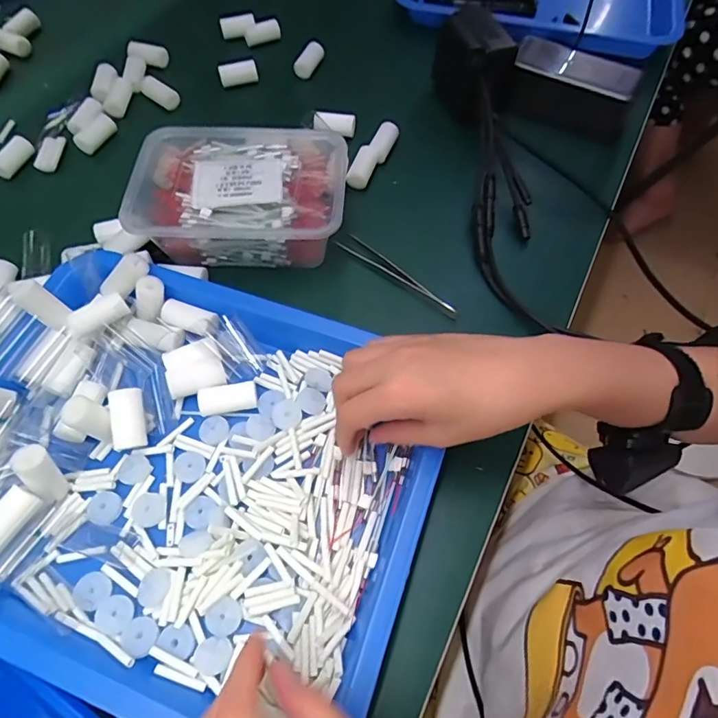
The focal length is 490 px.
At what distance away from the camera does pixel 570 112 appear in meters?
0.482

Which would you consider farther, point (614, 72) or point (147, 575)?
point (614, 72)

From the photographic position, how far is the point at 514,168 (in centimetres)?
45.1

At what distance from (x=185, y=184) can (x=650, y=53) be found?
22.01 inches

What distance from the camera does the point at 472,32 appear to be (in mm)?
455

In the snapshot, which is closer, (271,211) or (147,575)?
(147,575)

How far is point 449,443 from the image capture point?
0.292 meters

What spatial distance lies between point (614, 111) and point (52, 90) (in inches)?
23.50

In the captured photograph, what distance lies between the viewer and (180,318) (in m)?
0.378

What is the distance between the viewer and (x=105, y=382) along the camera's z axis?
35.5 cm

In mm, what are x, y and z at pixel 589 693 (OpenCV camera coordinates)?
(141, 204, 296)

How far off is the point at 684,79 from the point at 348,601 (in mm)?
1429

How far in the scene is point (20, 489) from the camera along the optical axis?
306mm

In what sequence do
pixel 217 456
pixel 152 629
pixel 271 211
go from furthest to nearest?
pixel 271 211
pixel 217 456
pixel 152 629

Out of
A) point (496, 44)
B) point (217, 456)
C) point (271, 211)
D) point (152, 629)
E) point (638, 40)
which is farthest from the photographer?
point (638, 40)

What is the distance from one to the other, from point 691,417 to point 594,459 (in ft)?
0.218

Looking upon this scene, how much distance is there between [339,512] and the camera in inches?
12.83

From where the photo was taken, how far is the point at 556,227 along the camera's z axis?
1.465ft

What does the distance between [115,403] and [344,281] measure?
214mm

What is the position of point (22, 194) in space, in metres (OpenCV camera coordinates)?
(-0.330, -0.161, 0.477)

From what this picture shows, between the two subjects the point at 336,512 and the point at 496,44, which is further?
the point at 496,44

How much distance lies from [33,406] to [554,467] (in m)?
0.499

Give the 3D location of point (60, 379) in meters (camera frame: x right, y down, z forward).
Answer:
(-0.217, 0.015, 0.355)
